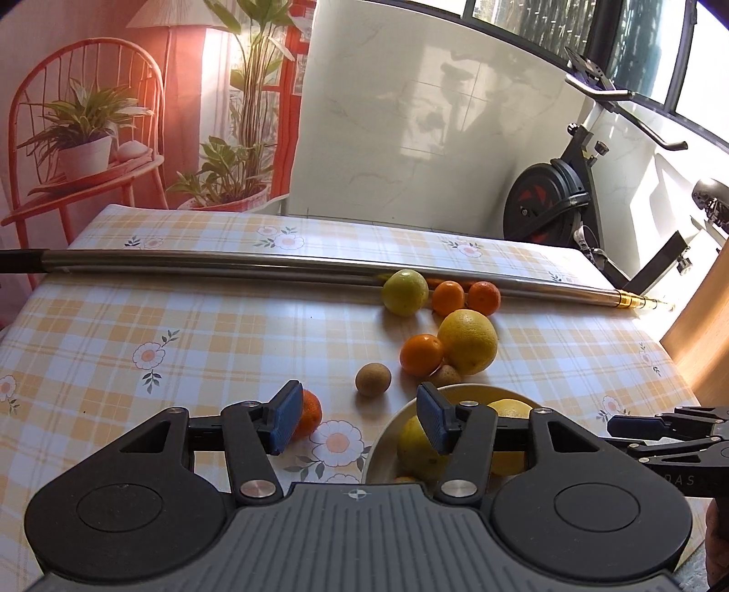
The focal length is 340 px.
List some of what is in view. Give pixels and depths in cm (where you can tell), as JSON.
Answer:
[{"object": "brown round fruit", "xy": [372, 379], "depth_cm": 26.6}, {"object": "table", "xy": [182, 319], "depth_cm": 29.8}, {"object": "greenish citrus", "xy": [404, 293], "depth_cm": 33.5}, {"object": "small mandarin", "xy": [309, 415]}, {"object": "orange", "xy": [422, 354], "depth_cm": 28.3}, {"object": "long metal pole", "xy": [228, 264], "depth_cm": 34.0}]

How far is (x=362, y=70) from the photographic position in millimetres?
1087

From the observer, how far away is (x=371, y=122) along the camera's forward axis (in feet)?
4.08

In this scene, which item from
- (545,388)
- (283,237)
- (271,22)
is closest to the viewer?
(545,388)

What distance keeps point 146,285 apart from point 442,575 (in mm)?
378

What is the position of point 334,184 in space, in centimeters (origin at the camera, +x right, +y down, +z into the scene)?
(-10.4, -53.7, 140.6)

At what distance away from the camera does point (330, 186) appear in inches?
55.37

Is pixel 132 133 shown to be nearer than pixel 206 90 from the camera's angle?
Yes

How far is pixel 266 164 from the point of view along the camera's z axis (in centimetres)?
103.1

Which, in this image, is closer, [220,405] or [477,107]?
[220,405]

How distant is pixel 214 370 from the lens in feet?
0.87

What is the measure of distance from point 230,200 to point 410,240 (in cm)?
73.6

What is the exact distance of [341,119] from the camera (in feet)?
3.99

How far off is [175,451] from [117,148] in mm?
859

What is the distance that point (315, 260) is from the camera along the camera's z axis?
0.36 metres

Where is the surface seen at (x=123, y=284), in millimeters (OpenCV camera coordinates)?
(-260, -26, 313)

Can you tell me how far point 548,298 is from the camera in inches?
16.75

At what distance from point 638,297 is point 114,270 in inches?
32.02
